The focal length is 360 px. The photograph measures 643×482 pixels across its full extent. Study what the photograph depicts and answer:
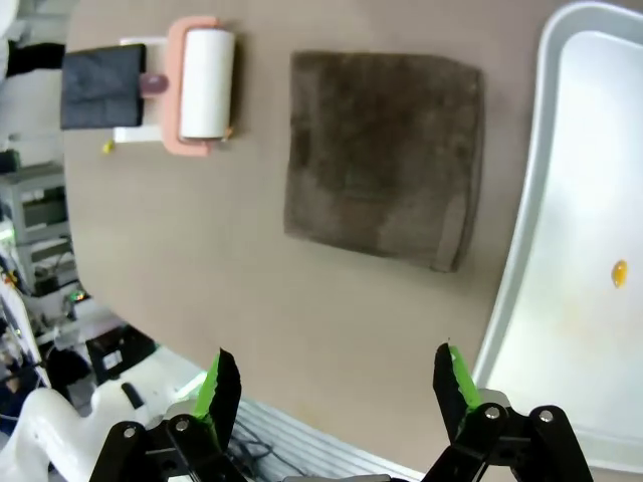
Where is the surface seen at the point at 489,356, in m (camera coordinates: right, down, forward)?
(0.133, 0.086, 0.262)

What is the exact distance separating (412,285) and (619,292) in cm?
17.6

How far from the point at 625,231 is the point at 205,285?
17.47 inches

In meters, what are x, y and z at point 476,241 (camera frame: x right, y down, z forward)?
(0.120, -0.006, 0.268)

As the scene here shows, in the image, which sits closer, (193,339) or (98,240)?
(193,339)

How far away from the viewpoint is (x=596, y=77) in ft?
0.608

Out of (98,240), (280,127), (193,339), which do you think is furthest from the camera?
(98,240)

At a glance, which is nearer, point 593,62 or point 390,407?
point 593,62

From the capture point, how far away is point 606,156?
198 millimetres

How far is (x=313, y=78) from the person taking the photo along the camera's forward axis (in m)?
0.284

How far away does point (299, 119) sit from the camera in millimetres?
303

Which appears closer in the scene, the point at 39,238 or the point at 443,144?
the point at 443,144

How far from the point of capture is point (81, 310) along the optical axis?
6.057ft

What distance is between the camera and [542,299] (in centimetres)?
24.6

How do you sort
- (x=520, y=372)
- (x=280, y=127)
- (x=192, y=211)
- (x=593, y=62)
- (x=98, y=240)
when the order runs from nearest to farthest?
(x=593, y=62) → (x=520, y=372) → (x=280, y=127) → (x=192, y=211) → (x=98, y=240)

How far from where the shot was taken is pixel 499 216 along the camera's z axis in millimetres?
253

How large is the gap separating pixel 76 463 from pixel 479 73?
74.3cm

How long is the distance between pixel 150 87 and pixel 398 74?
0.224 meters

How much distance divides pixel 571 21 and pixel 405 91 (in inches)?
5.46

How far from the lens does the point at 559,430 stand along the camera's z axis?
7.5 centimetres

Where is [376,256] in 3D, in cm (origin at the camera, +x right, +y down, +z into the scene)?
(4.7, 0.7, 31.5)

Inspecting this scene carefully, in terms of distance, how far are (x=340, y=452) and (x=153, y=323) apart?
407mm

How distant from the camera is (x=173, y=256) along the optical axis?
1.519ft
